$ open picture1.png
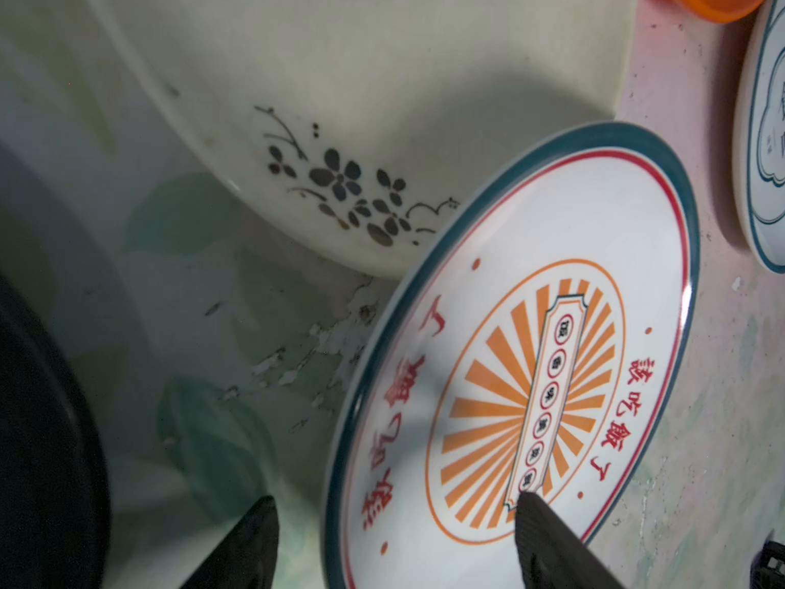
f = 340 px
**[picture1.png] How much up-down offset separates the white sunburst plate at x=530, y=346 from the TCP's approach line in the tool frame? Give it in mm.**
Move 23 millimeters up.

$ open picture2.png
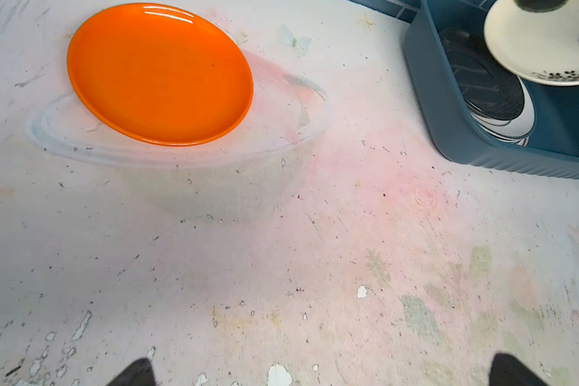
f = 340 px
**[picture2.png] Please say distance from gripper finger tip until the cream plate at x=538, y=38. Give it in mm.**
450 millimeters away.

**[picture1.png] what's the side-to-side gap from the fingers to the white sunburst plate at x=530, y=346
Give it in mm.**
Maybe 48 millimeters to the right.

